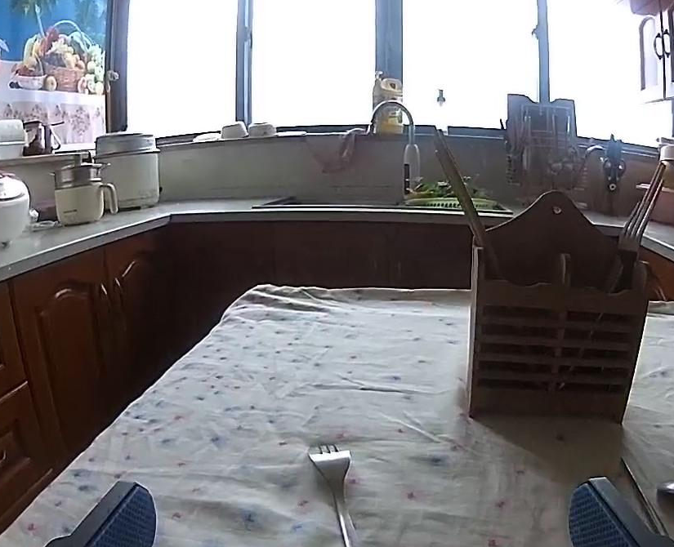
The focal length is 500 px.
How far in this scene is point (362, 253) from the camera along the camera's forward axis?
149.8 cm

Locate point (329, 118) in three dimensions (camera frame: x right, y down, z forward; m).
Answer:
(-0.036, -0.695, 2.189)

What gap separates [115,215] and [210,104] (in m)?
0.919

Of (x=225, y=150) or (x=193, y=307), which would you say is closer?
(x=193, y=307)

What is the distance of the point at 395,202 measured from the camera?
1.966 meters

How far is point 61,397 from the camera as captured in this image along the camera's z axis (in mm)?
1077

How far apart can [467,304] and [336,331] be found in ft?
0.705

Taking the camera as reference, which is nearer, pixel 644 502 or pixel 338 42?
pixel 644 502

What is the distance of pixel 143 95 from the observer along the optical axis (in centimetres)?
231.3

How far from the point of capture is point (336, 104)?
7.114 ft

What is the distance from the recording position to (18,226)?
114.9 cm

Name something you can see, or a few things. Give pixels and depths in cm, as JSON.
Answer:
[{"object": "fork", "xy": [350, 542], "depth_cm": 25.4}]

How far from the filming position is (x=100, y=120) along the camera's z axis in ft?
7.221

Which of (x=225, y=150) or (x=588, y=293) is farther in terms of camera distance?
(x=225, y=150)

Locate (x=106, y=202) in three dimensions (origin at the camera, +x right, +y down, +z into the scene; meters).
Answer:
(-0.774, -0.256, 1.572)

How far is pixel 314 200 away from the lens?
2.032 metres

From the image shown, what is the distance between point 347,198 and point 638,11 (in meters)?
1.493

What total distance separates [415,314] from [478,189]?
4.192 ft
